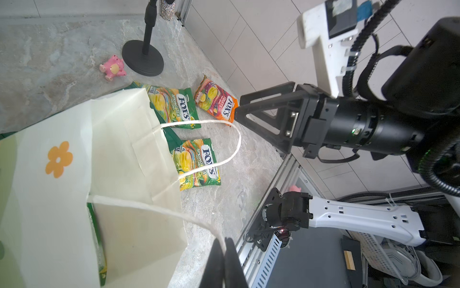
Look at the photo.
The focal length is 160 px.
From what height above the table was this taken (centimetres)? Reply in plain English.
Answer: It's 40.8cm up.
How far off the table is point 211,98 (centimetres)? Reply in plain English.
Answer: Its height is 3.5cm.
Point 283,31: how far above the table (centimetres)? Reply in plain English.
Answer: Its height is 24.5cm.
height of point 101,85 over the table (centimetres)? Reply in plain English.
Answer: It's 0.0cm up.
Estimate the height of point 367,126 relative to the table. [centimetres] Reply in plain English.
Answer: It's 36.2cm up.
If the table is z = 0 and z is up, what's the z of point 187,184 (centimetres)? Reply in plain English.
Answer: It's 2.3cm up.
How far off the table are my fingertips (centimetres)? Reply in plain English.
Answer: The tips are 31.6cm up.
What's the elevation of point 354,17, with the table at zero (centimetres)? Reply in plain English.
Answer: Its height is 40.1cm.
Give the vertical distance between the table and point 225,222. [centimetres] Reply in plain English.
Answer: Its height is 0.0cm.
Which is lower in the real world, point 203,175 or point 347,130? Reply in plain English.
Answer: It's point 203,175.
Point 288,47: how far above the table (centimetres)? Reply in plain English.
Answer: Its height is 23.1cm.
